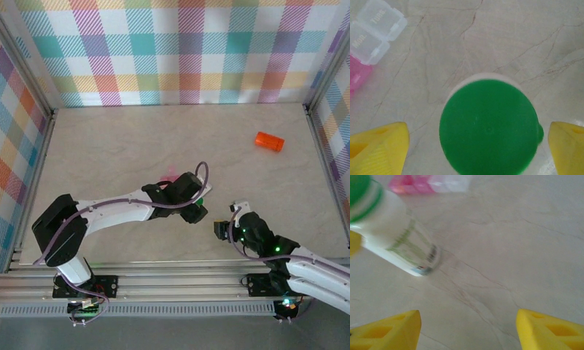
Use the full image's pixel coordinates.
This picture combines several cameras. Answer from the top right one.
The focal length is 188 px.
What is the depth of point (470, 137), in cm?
7.1
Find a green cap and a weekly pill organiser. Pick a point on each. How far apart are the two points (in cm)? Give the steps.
Green cap: pixel (489, 127), depth ≈ 7.2 cm
Weekly pill organiser: pixel (360, 49), depth ≈ 17.0 cm
Gap in the image plane ≈ 11.7 cm
Depth gap = 17.0 - 7.2 = 9.8 cm
Total distance = √(gap in the image plane² + depth gap²) = √(11.7² + 9.8²) = 15.3 cm
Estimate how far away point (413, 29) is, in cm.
19.4
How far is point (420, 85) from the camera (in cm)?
18.4
